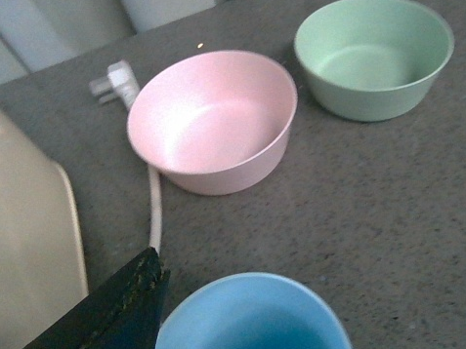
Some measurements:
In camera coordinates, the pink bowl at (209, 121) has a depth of 31.7 centimetres.
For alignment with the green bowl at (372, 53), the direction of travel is right.
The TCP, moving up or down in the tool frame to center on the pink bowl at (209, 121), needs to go 5.5 centimetres down.
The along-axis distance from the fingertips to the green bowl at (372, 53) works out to 27.5 centimetres.
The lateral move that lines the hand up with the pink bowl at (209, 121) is 6.6 centimetres to the left.
